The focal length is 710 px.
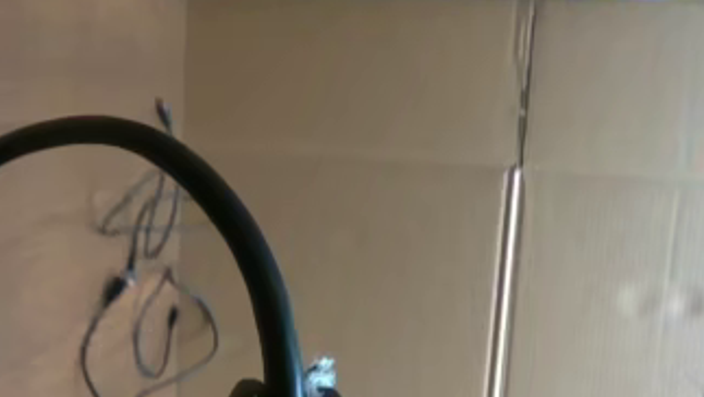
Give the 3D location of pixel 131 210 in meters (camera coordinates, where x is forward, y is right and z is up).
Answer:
(0.797, -0.253, -0.013)

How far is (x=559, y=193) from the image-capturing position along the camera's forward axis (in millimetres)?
911

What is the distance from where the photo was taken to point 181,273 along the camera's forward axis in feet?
3.204

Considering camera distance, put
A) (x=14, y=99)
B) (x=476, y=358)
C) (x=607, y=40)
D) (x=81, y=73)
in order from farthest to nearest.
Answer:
(x=476, y=358) > (x=607, y=40) > (x=81, y=73) > (x=14, y=99)

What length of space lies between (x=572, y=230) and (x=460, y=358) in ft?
0.725

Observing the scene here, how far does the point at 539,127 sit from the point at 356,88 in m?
0.234

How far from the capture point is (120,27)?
72.4 centimetres

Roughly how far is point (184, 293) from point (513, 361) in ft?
1.480

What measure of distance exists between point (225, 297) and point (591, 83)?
552 millimetres

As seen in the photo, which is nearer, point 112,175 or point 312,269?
point 112,175

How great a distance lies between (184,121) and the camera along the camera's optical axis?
3.103 feet

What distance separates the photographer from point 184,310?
98.6 centimetres

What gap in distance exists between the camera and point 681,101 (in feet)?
2.886

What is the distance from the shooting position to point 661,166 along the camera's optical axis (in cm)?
89.4

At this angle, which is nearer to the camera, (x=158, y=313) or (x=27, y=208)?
(x=27, y=208)

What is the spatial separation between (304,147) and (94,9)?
13.71 inches

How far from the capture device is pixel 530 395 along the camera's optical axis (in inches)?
37.68

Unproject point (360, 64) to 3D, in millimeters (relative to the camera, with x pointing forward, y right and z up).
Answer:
(912, 9, 174)

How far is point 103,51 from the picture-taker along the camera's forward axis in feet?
2.258

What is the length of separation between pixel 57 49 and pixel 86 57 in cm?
5.2

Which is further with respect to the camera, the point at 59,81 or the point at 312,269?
the point at 312,269

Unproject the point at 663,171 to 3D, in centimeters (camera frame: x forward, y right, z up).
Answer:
(89.5, 37.8, 3.5)

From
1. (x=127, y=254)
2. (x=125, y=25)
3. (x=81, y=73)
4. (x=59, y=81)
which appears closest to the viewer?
(x=59, y=81)
